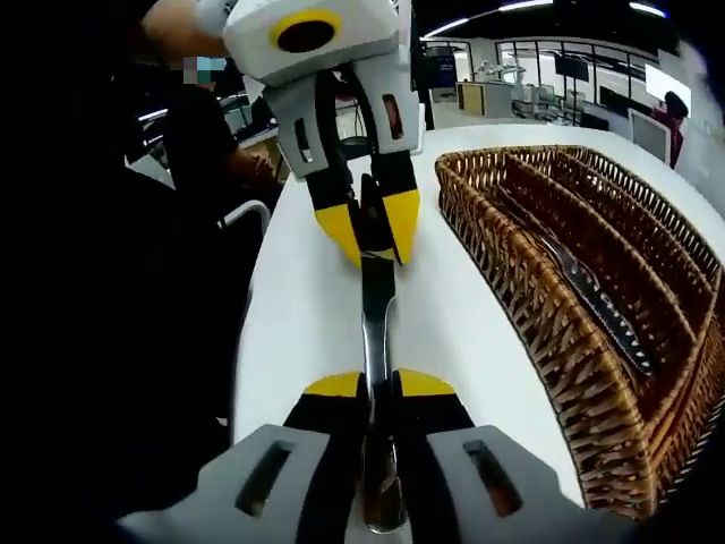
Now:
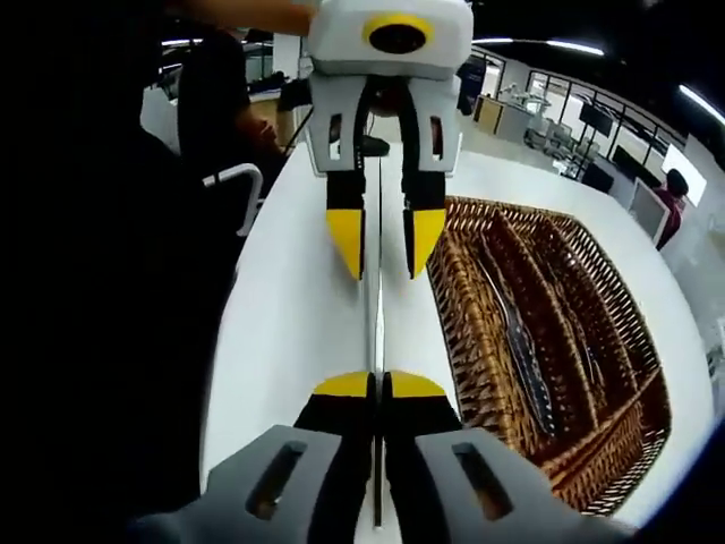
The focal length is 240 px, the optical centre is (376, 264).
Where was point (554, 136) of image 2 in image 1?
[540, 99]
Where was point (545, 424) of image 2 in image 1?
[638, 363]
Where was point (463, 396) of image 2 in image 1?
[539, 356]
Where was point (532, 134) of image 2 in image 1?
[519, 104]
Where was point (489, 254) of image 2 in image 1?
[515, 202]
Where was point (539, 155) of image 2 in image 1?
[532, 122]
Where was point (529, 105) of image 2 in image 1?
[506, 77]
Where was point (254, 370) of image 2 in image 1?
[278, 387]
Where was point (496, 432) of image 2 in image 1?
[599, 382]
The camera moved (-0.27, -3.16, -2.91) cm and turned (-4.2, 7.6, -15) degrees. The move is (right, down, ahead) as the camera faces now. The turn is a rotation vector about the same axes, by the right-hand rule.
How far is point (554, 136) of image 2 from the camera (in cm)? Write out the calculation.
Same point in image 1: (540, 99)
Lens distortion: too large to triangulate
Depth by eye ≈ 370.5 cm
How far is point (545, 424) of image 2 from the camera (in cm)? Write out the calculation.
Same point in image 1: (638, 363)
Lens distortion: too large to triangulate
Depth by eye ≈ 11.9 cm
